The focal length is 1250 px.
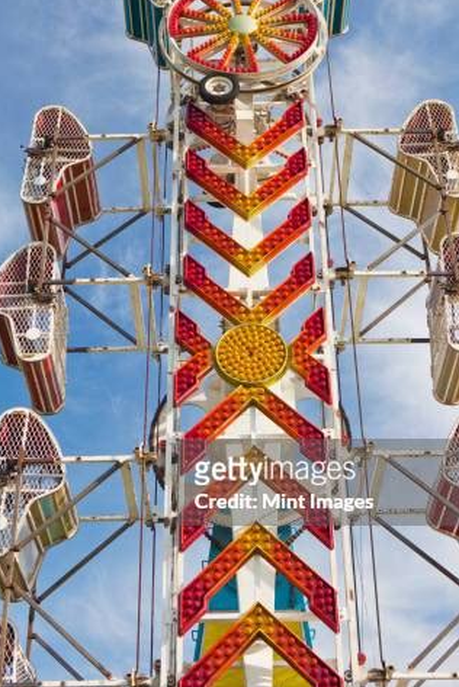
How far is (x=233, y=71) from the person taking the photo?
67.6 ft

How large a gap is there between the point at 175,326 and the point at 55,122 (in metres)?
6.07

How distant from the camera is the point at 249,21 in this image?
72.0 feet

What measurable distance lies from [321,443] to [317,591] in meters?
2.14

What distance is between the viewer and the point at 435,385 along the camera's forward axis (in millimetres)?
19575

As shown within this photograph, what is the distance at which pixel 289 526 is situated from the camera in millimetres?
18933

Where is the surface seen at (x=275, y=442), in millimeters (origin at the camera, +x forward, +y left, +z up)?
(16754, -613, -1324)

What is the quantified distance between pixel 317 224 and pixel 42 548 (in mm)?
6434

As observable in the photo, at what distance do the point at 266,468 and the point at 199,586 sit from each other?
1.99 metres

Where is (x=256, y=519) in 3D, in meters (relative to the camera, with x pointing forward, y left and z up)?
(16.26, -0.35, -2.29)

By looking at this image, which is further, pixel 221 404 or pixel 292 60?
pixel 292 60

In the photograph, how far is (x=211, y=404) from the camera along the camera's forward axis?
1757cm

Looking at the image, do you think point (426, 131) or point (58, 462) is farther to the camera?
point (426, 131)

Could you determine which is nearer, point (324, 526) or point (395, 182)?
point (324, 526)

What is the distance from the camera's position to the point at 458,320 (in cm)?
1913

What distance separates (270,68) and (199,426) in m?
7.51

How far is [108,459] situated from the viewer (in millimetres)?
17677

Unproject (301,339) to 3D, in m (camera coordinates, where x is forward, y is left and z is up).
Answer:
(17.77, -1.02, 0.06)

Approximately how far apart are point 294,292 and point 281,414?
7.39ft

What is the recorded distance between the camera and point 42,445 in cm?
1783

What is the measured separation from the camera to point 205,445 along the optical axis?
16.7m
